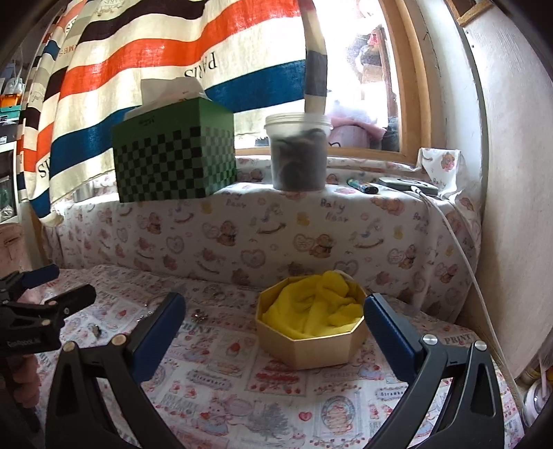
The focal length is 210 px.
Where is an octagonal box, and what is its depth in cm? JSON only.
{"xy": [333, 350], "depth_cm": 16.1}
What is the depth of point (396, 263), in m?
0.263
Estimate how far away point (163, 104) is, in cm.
22.7
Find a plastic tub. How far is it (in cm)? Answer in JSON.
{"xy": [298, 136], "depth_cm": 25.0}
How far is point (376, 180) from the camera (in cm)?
33.0
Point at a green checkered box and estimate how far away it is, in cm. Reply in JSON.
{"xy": [173, 152], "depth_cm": 23.8}
